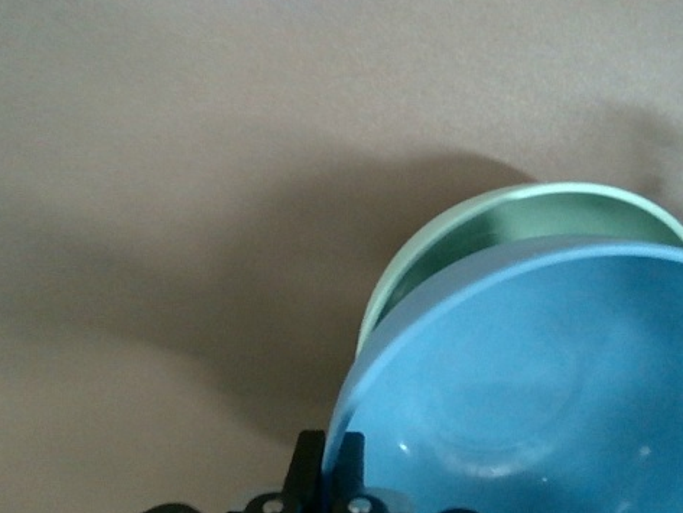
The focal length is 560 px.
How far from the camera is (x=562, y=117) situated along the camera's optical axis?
0.717 feet

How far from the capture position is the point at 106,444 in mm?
246

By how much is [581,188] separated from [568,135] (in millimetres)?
62

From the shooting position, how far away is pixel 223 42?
20.0cm

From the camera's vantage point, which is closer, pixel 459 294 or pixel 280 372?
pixel 459 294

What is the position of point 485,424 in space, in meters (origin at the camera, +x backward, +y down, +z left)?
(-0.188, 0.058, -0.050)

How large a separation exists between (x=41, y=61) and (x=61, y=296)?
0.286ft

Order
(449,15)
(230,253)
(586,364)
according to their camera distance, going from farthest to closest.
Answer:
(230,253), (449,15), (586,364)

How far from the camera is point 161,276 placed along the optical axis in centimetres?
22.4

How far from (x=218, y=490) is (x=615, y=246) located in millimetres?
212

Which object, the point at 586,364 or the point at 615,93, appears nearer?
the point at 586,364

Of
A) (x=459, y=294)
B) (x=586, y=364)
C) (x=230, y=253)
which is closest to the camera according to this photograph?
(x=459, y=294)

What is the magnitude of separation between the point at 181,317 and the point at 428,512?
0.122m

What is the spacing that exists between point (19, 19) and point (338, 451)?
0.577 feet

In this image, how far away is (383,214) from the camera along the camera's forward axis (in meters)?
0.225

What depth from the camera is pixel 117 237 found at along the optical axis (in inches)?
8.60

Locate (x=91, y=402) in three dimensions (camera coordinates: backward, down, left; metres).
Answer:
(-0.239, 0.062, 0.106)

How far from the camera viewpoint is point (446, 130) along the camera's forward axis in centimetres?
21.6

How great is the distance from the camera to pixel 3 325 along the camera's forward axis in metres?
0.225

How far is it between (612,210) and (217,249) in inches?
5.67

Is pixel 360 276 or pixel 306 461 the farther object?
pixel 360 276

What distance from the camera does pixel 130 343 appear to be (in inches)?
9.14

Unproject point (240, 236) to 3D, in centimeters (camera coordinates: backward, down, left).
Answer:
(-22.2, -0.8, 3.9)
